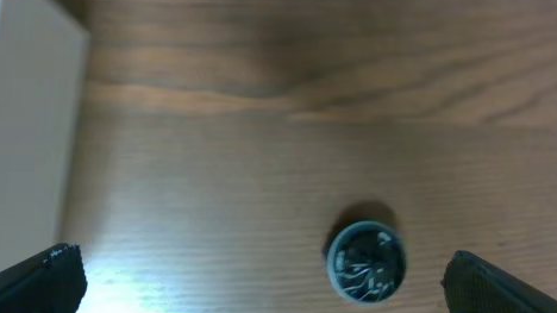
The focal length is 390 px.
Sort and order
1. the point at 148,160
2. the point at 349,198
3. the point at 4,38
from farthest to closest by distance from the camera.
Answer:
the point at 349,198
the point at 148,160
the point at 4,38

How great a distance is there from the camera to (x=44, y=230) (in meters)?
0.225

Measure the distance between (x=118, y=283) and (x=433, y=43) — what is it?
0.275 m

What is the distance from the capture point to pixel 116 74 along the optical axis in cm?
24.9

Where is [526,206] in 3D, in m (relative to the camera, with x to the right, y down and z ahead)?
(0.182, 0.036, 0.292)

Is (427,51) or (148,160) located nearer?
(148,160)

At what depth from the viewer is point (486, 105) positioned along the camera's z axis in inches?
11.36

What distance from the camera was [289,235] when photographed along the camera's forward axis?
26.6 centimetres

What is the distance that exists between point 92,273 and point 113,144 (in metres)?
0.084

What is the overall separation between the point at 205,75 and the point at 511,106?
0.739ft

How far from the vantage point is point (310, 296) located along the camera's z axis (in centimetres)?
26.8

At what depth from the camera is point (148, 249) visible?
0.252 meters

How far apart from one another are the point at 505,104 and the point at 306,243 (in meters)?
0.180

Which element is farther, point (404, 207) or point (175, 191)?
point (404, 207)

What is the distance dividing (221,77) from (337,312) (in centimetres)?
17.8

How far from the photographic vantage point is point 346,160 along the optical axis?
0.894 feet

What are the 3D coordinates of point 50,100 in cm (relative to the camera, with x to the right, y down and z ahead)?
(-12.8, -3.1, 20.8)

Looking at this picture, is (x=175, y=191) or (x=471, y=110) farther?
(x=471, y=110)

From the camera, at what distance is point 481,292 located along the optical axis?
0.270ft

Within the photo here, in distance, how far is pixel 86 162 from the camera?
0.246 m

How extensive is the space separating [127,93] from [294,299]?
0.584 ft

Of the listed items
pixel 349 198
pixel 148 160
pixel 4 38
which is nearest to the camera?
pixel 4 38

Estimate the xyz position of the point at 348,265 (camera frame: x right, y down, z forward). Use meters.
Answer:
(0.043, 0.068, 0.248)
